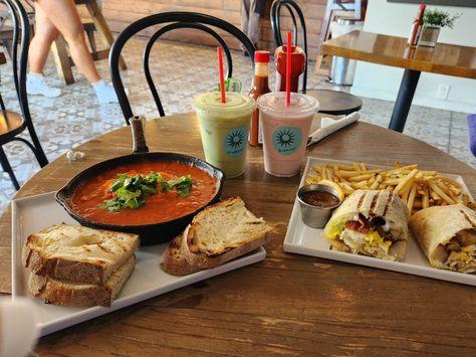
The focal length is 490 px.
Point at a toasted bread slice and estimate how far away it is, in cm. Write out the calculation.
Position in the image: (78, 252)
Endpoints: (23, 253), (139, 246)
Span in pixels = sqrt((139 - 23)^2 + (253 - 246)^2) = 116 px
Real span ≈ 12.9 cm
Depth = focal length * real span / span in pixels = 490 * 12.9 / 116 = 54.5 cm
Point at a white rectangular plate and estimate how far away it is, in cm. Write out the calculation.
Position in the image: (132, 290)
Endpoints: (13, 253), (264, 257)
Span in pixels = sqrt((264 - 13)^2 + (257 - 253)^2) = 251 px
Real span ≈ 29.0 cm
Depth = focal length * real span / span in pixels = 490 * 29.0 / 251 = 56.6 cm
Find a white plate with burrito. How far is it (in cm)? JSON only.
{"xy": [406, 265], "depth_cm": 59.7}
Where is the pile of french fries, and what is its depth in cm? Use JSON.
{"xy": [396, 182], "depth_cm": 72.8}
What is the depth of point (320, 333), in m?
0.520
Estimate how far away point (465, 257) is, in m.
0.602
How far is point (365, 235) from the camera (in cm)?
61.5
